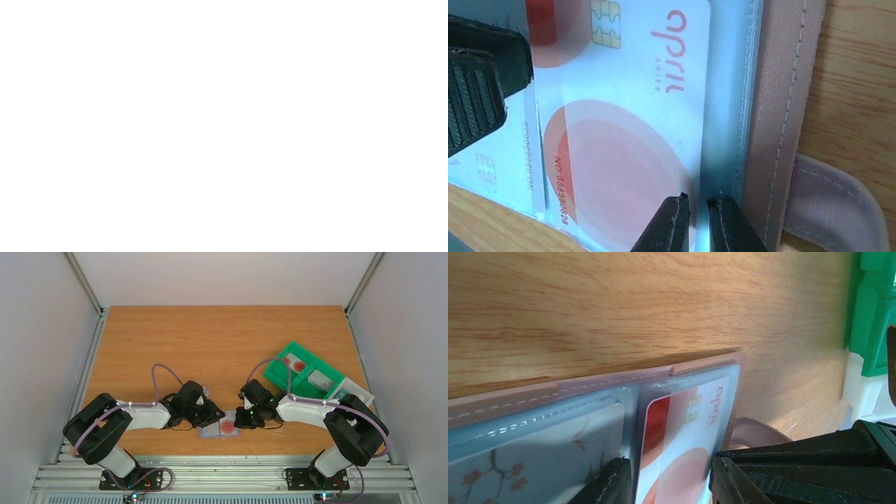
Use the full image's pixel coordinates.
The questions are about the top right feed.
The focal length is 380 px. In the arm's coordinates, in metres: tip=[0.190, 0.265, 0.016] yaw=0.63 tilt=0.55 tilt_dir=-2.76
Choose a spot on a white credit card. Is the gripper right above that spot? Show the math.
White credit card: pixel (631, 93)
Where the gripper would land: (700, 215)
Error right in the image ≈ -0.020 m
Error up in the image ≈ 0.029 m
Image right, in the arm's axes = (cos(yaw), sin(yaw)) = (cos(0.63), sin(0.63)) = (0.808, 0.589)
Image up, in the arm's axes = (-sin(yaw), cos(yaw)) = (-0.589, 0.808)
Move = error right × image right + error up × image up = -0.020 × (0.808, 0.589) + 0.029 × (-0.589, 0.808) = (-0.033, 0.012) m
New position = tip + move = (0.190, 0.265) + (-0.033, 0.012) = (0.157, 0.277) m
Length of the move = √((-0.033)² + 0.012²) = 0.035 m
Lined up (within 0.02 m)? 0.035 ≥ 0.02, so no
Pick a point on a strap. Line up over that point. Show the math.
Strap: pixel (838, 215)
Where the gripper would land: (700, 215)
Error right in the image ≈ 0.031 m
Error up in the image ≈ 0.008 m
Image right, in the arm's axes = (cos(yaw), sin(yaw)) = (cos(0.63), sin(0.63)) = (0.808, 0.589)
Image up, in the arm's axes = (-sin(yaw), cos(yaw)) = (-0.589, 0.808)
Move = error right × image right + error up × image up = 0.031 × (0.808, 0.589) + 0.008 × (-0.589, 0.808) = (0.020, 0.025) m
New position = tip + move = (0.190, 0.265) + (0.020, 0.025) = (0.210, 0.290) m
Length of the move = √(0.020² + 0.025²) = 0.032 m
Lined up already (within 0.02 m)? 0.032 ≥ 0.02, so no
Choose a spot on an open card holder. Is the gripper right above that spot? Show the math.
Open card holder: pixel (785, 45)
Where the gripper would land: (700, 215)
Error right in the image ≈ 0.016 m
Error up in the image ≈ 0.044 m
Image right, in the arm's axes = (cos(yaw), sin(yaw)) = (cos(0.63), sin(0.63)) = (0.808, 0.589)
Image up, in the arm's axes = (-sin(yaw), cos(yaw)) = (-0.589, 0.808)
Move = error right × image right + error up × image up = 0.016 × (0.808, 0.589) + 0.044 × (-0.589, 0.808) = (-0.013, 0.045) m
New position = tip + move = (0.190, 0.265) + (-0.013, 0.045) = (0.177, 0.310) m
Length of the move = √((-0.013)² + 0.045²) = 0.047 m
Lined up (within 0.02 m)? 0.047 ≥ 0.02, so no
